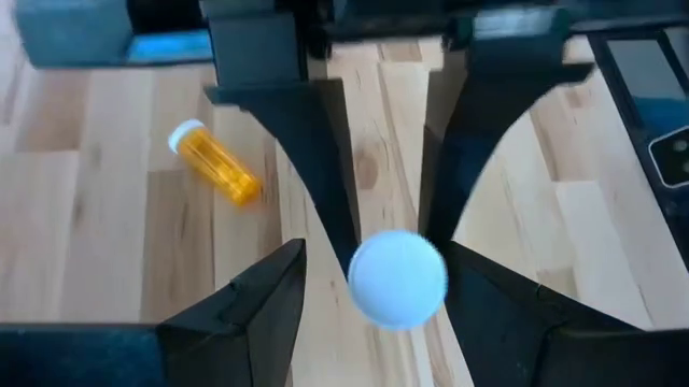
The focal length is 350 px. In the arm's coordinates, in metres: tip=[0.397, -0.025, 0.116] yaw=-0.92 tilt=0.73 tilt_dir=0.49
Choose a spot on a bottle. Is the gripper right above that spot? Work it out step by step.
Bottle: at (192, 143)
Going straight down, the gripper lands at: (379, 257)
Error right in the image ≈ -0.098 m
Error up in the image ≈ 0.092 m
Image right, in the arm's axes = (cos(yaw), sin(yaw)) = (cos(-0.92), sin(-0.92)) = (0.606, -0.796)
Image up, in the arm's axes = (-sin(yaw), cos(yaw)) = (0.796, 0.606)
Move = error right × image right + error up × image up = -0.098 × (0.606, -0.796) + 0.092 × (0.796, 0.606) = (0.014, 0.134) m
Target = tip + move = (0.397, -0.025) + (0.014, 0.134) = (0.411, 0.109) m
Distance to move = √(0.014² + 0.134²) = 0.135 m
Lined up (within 0.02 m)? 0.135 ≥ 0.02, so no
